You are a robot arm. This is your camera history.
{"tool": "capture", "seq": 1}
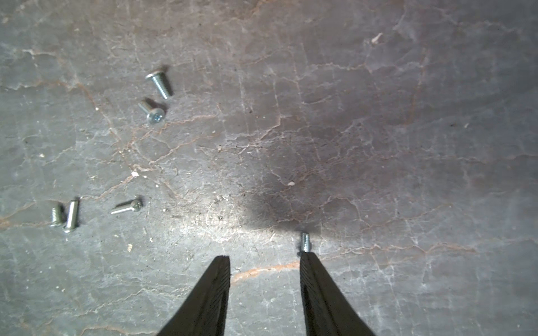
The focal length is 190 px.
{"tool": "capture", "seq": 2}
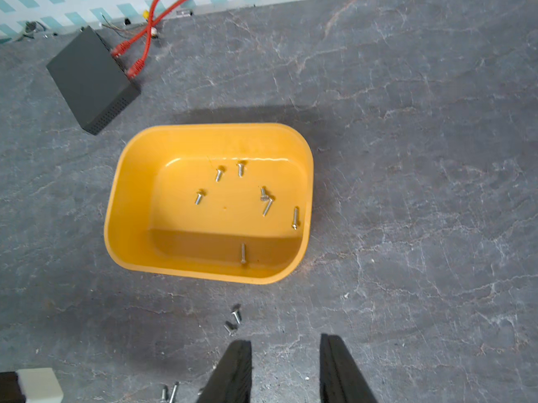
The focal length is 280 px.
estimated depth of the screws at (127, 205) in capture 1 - 5.3 inches.
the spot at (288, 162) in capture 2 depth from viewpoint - 14.3 inches.
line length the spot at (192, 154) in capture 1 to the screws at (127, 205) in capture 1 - 2.3 inches.
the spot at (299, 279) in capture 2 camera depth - 13.0 inches.
